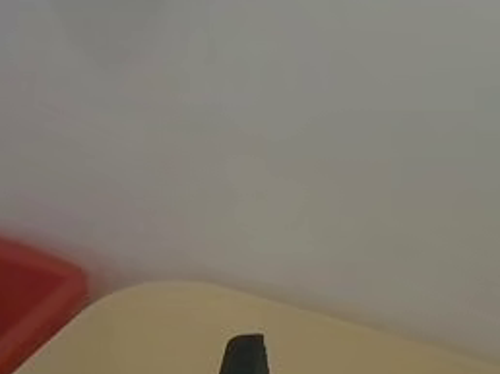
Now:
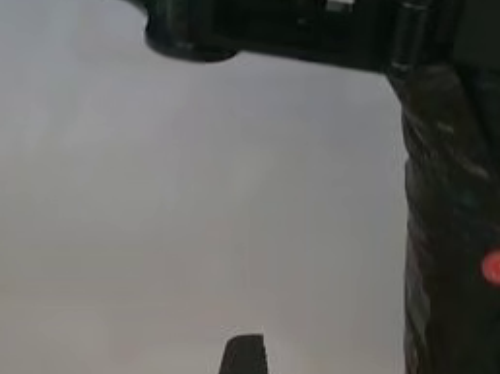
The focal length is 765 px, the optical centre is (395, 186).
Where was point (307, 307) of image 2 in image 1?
out of view
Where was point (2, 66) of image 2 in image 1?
out of view
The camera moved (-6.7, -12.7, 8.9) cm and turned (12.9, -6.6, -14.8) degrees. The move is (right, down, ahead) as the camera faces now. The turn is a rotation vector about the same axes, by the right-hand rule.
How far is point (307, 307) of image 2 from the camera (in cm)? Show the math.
Match in image 1: out of view, so can't triangulate
Estimated depth ≈ 31.2 cm
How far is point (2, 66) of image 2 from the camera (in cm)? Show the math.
Match in image 1: out of view, so can't triangulate
Estimated depth ≈ 37.1 cm
